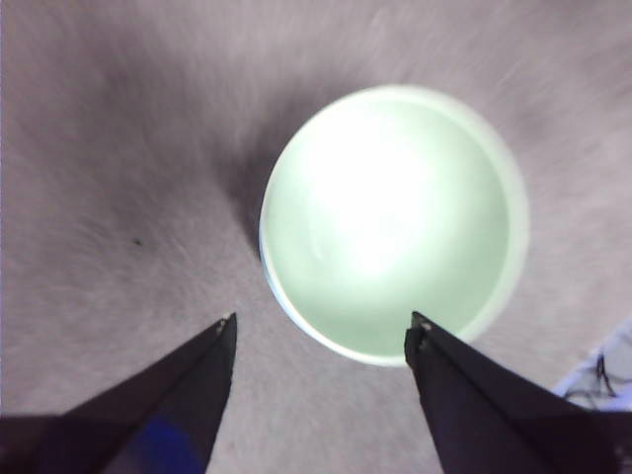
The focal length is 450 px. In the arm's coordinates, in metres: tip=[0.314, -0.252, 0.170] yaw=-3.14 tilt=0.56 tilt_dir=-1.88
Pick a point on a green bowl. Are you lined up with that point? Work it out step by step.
Green bowl: pixel (396, 212)
Where the gripper would land: (275, 322)
Offset right in the picture ≈ 0.080 m
Offset up in the picture ≈ 0.074 m
Picture right, in the arm's axes = (cos(yaw), sin(yaw)) = (cos(-3.14), sin(-3.14)) = (-1.000, -0.002)
Picture up, in the arm's axes = (-sin(yaw), cos(yaw)) = (0.002, -1.000)
Move = offset right * picture right + offset up * picture up = 0.080 * (-1.000, -0.002) + 0.074 * (0.002, -1.000) = (-0.080, -0.074) m
Goal = tip + move = (0.314, -0.252) + (-0.080, -0.074) = (0.234, -0.326) m
Distance to move = sqrt((-0.080)^2 + (-0.074)^2) = 0.109 m
Lined up (within 0.02 m)? 0.109 >= 0.02, so no
